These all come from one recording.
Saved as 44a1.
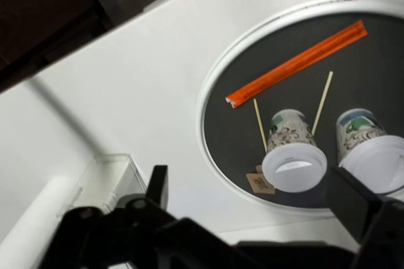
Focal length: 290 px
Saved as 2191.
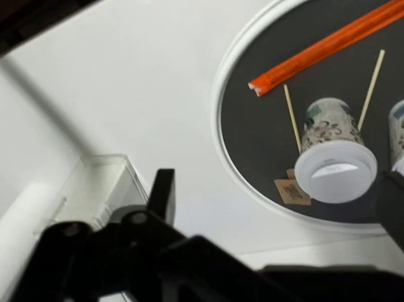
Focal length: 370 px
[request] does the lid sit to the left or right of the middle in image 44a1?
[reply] right
